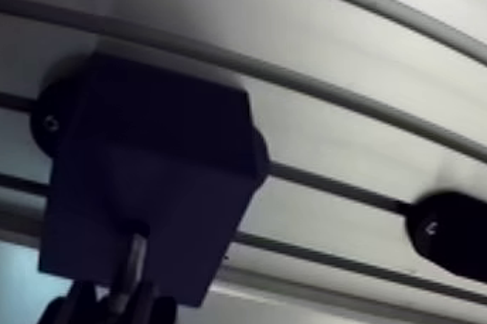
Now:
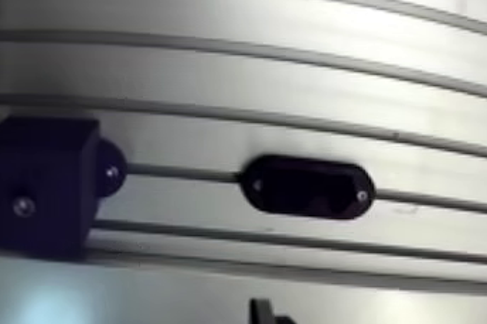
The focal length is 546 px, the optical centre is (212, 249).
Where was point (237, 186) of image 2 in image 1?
[400, 218]
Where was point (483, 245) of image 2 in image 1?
out of view
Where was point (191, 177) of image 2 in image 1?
[346, 194]
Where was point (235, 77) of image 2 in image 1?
[460, 87]
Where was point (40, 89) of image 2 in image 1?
[164, 23]
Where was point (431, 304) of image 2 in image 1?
out of view
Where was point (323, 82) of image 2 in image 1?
out of view
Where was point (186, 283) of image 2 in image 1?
[291, 316]
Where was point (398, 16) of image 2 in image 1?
out of view
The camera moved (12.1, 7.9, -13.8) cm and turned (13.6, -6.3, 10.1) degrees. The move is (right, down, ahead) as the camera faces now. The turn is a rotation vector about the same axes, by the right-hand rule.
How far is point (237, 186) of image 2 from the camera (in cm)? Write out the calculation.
In image 1: (400, 218)
Lens distortion: too large to triangulate
Depth ≈ 42.0 cm
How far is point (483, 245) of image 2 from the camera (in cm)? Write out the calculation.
In image 1: out of view, so can't triangulate
Depth ≈ 44.7 cm
